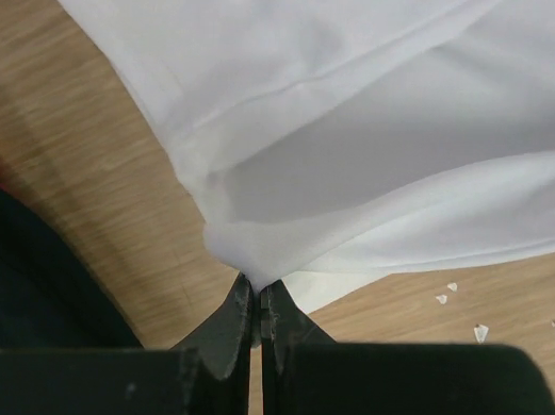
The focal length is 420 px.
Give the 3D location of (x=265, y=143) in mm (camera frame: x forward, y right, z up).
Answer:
(218, -6, 33)

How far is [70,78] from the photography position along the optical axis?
0.209 metres

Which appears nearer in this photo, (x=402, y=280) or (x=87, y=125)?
(x=87, y=125)

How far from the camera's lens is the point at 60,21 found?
199 millimetres

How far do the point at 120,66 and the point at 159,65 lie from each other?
19mm

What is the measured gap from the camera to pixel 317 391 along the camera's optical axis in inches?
1.25

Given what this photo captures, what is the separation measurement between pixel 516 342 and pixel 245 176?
213 mm

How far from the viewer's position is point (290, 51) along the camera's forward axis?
19.8 cm

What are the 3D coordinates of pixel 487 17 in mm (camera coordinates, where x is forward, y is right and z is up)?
(198, 97, 88)

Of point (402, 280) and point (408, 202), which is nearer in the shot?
point (408, 202)

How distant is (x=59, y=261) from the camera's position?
0.740 feet

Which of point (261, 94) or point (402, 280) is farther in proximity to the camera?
point (402, 280)

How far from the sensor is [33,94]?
212mm

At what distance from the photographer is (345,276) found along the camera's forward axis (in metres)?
0.227

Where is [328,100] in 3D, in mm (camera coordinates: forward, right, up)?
(210, 25, 53)

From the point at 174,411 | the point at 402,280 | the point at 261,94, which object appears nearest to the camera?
the point at 174,411

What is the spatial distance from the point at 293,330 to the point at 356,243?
5.04 inches

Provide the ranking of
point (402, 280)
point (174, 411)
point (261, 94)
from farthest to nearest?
point (402, 280) > point (261, 94) > point (174, 411)

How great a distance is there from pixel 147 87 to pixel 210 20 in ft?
0.147

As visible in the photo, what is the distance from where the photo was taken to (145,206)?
23.7 centimetres

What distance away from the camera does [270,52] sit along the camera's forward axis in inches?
7.81

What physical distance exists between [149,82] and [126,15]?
3.1 cm

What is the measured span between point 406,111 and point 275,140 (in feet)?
0.223
